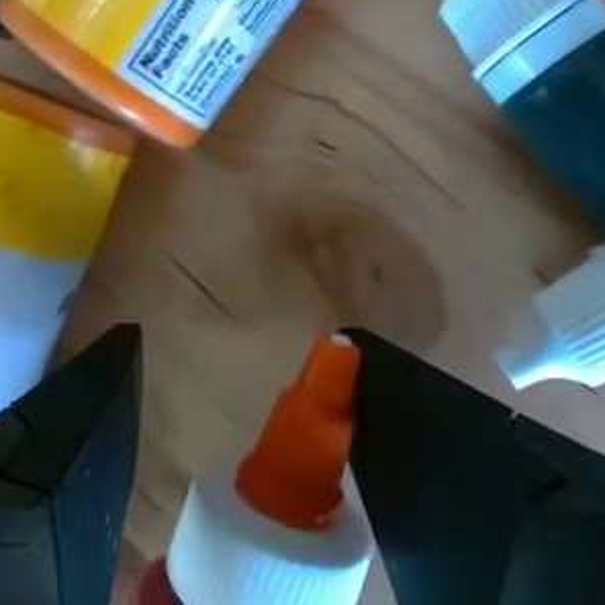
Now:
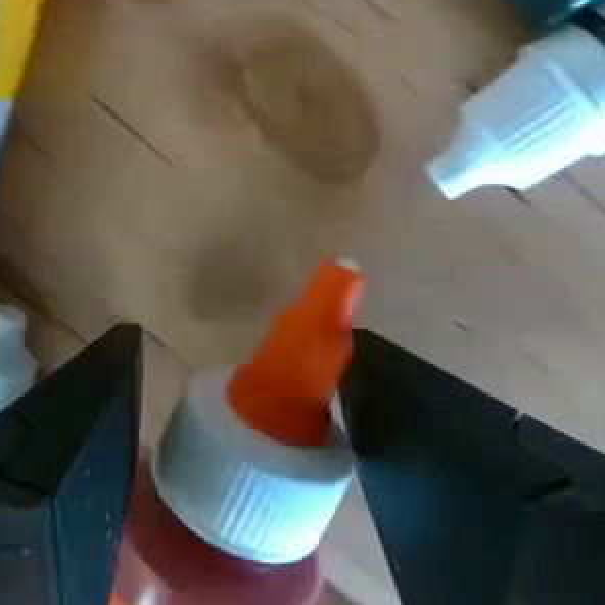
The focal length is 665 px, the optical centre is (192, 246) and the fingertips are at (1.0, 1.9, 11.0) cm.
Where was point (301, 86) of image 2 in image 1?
[370, 262]
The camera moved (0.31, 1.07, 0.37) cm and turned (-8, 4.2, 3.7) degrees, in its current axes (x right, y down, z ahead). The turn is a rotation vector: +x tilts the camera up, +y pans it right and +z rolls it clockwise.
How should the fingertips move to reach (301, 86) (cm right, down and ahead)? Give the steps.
Match in image 1: (370, 262)
Lens distortion: small
Without the rotation = (370, 262) rotated by (8, -4.2, -3.7) degrees = (317, 159)
Shift in y = 159 − 86 = 73 px
Pixels from centre = 159 − 246 = -87 px
Depth = (focal length × move down − pixels from centre × move ahead) ÷ shift = (665 × 1.07 − (-87) × 0.37) ÷ 73 = (711.55 − (-32.19)) ÷ 73 = 743.74 ÷ 73 = 10.2 cm
Right of the camera = (x − centre x) × depth ÷ focal length = (301 − 192) × 10.2 ÷ 665 = 1.7 cm
Down from the camera = (y − centre y) × depth ÷ focal length = (86 − 246) × 10.2 ÷ 665 = -2.5 cm
From the fingertips = (right, down, depth) − fingertips = (1.7, -2.5, 10.2) − (1.0, 1.9, 11.0) = (0.7, -4.4, -0.8) cm
If I closed now, would that point be between the fingertips? no
